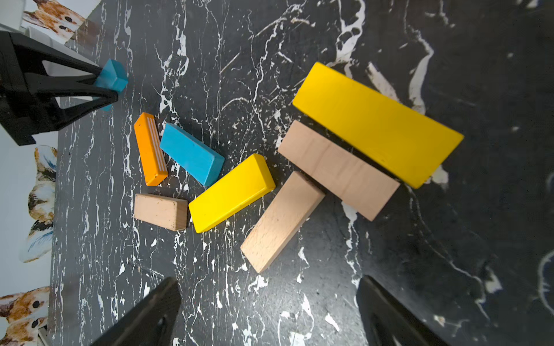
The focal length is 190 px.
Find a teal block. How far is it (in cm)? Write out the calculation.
Pixel: (200, 161)
Edges: (181, 166), (199, 140)
Apparent size = √((199 - 181)² + (166 - 140)²) = 32 px
Physical size ≈ 3.3 cm
Distance from the camera = focal length · physical size / apparent size = 190 · 3.3 / 32 = 19.6 cm
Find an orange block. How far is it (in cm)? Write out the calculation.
Pixel: (154, 168)
Edges: (142, 112), (158, 184)
Apparent size = √((158 - 142)² + (184 - 112)²) = 74 px
Physical size ≈ 9.2 cm
Distance from the camera = focal length · physical size / apparent size = 190 · 9.2 / 74 = 23.6 cm
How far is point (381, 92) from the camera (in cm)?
12.3
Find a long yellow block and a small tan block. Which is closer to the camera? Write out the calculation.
Long yellow block: pixel (406, 142), depth ≈ 10.2 cm
Small tan block: pixel (299, 197), depth ≈ 13.4 cm
Depths: 10.2 < 13.4
Answer: long yellow block
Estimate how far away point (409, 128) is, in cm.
10.2
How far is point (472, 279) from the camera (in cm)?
9.8
